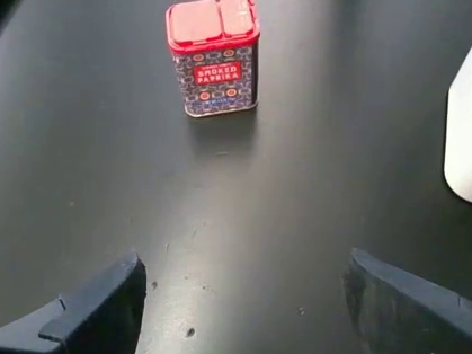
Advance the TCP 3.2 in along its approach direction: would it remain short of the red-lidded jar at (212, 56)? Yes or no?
Yes.
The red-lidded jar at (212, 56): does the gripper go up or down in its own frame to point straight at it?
Up.
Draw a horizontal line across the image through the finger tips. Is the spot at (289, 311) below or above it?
Below.
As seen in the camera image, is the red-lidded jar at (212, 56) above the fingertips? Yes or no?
Yes.
